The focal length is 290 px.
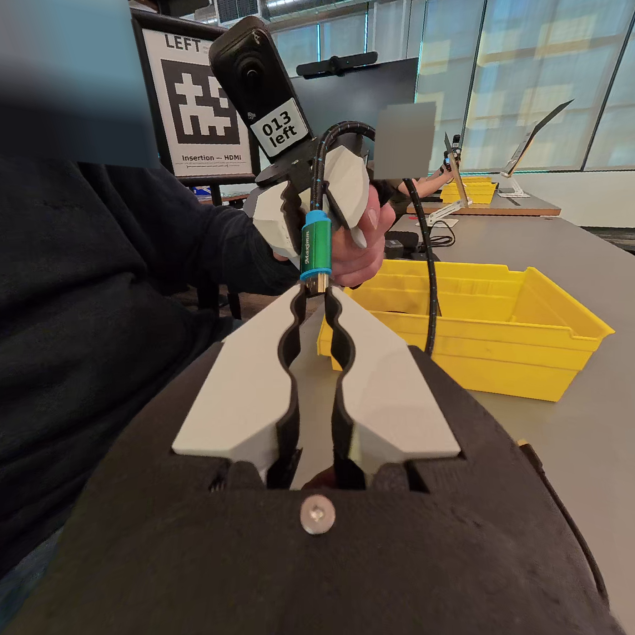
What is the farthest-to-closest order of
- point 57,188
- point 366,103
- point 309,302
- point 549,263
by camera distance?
point 366,103 > point 309,302 > point 549,263 > point 57,188

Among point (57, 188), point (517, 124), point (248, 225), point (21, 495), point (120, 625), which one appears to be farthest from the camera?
point (517, 124)

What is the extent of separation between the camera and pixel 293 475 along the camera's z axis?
26.0 centimetres

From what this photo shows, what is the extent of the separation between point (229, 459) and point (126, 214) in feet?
1.292

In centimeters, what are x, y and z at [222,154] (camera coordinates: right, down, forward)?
(-24.1, -41.3, 72.6)

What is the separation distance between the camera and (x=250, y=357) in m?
0.088

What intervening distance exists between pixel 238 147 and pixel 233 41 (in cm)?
63.3

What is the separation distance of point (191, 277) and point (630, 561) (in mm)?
520

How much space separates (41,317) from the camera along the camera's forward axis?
0.240 m

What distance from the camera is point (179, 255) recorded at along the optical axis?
401 millimetres

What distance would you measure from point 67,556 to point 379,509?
0.052 m

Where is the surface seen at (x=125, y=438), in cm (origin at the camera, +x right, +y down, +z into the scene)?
(-4.4, 2.8, 6.5)

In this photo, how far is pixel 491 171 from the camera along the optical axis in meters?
4.249

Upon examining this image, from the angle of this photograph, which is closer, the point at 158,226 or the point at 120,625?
the point at 120,625

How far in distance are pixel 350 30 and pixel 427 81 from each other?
1265 millimetres

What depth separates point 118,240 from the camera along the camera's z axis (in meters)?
0.317

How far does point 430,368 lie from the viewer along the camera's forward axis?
8.6 centimetres

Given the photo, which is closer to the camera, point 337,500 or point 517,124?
point 337,500

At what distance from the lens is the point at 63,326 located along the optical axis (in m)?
0.249

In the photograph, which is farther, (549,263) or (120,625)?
(549,263)

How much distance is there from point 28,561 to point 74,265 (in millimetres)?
253

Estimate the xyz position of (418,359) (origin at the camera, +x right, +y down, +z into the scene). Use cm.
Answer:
(3.1, 1.3, 8.9)

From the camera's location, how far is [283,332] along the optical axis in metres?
0.100
